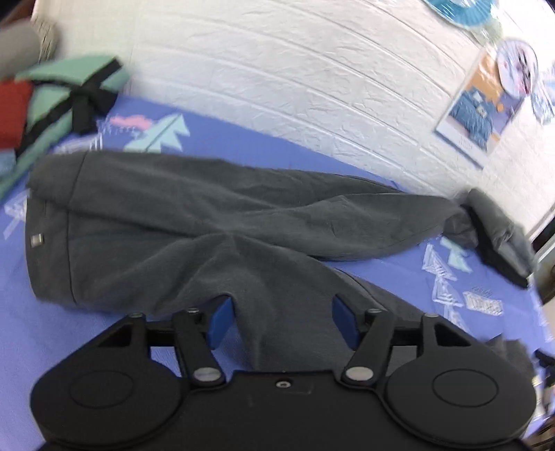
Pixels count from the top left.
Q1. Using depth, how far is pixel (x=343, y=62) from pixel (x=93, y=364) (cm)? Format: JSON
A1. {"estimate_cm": 54.7}

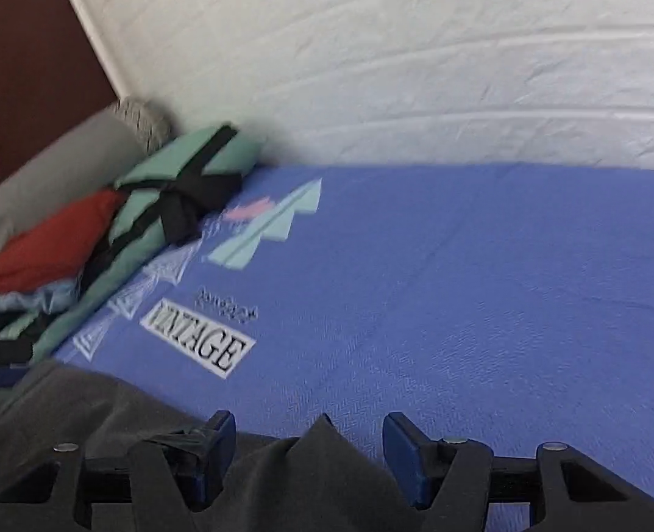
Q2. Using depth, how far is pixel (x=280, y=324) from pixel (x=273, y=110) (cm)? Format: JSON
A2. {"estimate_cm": 42.7}

